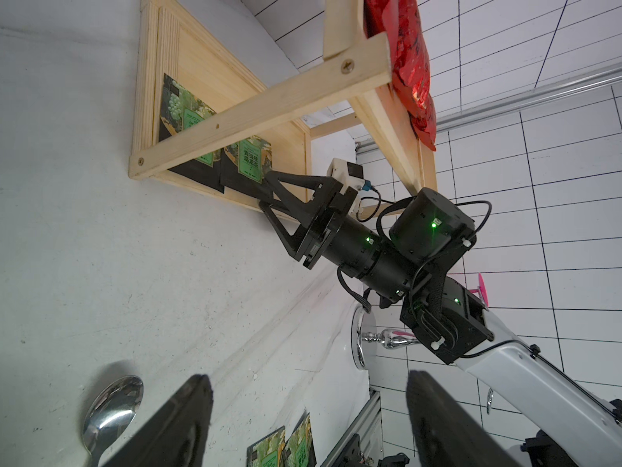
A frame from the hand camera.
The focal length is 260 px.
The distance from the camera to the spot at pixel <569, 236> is 0.62 m.
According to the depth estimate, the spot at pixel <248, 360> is 0.34 m from the camera.
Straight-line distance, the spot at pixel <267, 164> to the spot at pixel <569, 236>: 0.70 m.
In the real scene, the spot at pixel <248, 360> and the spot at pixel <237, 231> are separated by 0.16 m, point to point.
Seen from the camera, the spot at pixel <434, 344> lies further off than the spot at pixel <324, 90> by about 0.13 m.
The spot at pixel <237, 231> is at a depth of 0.35 m.
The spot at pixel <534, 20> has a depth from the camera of 0.50 m.
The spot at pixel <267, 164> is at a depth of 0.39 m.
